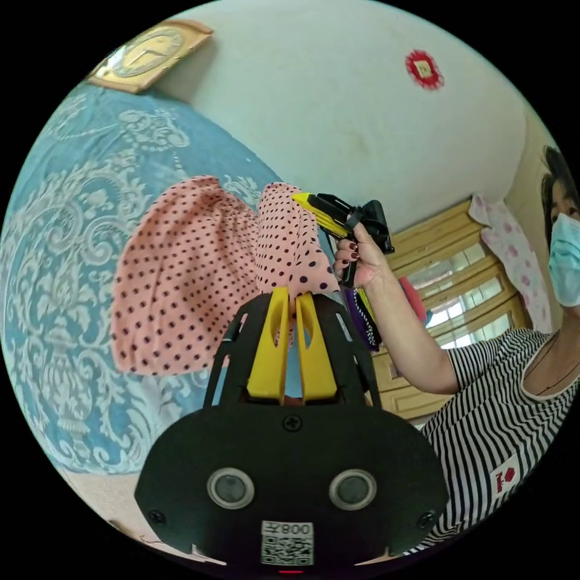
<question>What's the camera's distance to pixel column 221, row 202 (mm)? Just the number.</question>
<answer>440</answer>
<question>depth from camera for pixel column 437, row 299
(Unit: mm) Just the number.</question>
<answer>1751</answer>
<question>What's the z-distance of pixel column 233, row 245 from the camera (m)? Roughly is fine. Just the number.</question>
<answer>0.45</answer>
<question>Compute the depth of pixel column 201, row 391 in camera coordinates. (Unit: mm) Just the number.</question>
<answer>253</answer>
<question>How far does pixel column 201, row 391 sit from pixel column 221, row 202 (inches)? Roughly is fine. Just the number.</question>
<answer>19</answer>
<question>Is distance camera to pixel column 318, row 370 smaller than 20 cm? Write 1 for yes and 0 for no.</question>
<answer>1</answer>
